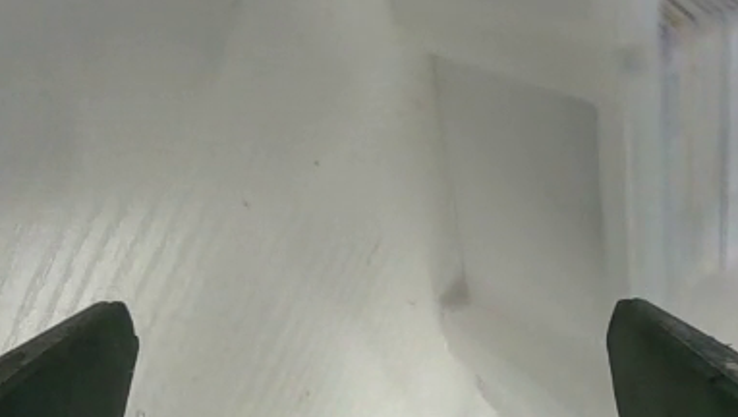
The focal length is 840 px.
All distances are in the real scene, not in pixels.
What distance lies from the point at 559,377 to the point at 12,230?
122mm

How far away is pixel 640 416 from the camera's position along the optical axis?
13.0cm

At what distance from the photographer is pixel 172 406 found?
0.669 feet

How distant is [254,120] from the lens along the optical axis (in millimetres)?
191

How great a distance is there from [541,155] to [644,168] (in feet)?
0.092

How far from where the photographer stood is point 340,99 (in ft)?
0.653

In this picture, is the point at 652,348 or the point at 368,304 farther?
the point at 368,304

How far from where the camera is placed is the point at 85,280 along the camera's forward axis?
0.184 metres

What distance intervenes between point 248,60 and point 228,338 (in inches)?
2.68

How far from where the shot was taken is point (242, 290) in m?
0.203

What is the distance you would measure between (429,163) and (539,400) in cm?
6.5

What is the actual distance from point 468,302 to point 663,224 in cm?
8.9

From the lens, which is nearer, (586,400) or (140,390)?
(586,400)

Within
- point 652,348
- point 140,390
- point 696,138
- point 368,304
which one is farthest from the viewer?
point 368,304

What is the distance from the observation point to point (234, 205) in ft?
0.640

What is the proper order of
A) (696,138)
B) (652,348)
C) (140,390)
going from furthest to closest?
1. (140,390)
2. (696,138)
3. (652,348)

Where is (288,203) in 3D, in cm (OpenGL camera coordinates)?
(-1.9, 0.1, -20.1)

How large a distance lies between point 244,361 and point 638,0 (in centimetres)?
12.9

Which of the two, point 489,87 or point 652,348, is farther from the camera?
point 489,87

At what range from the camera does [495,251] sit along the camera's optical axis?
207mm

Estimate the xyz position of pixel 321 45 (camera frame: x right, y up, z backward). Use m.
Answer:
(-0.011, 0.038, -0.193)

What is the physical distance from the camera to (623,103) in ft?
0.453

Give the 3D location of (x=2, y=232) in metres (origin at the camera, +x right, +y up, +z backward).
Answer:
(-0.076, -0.005, -0.173)
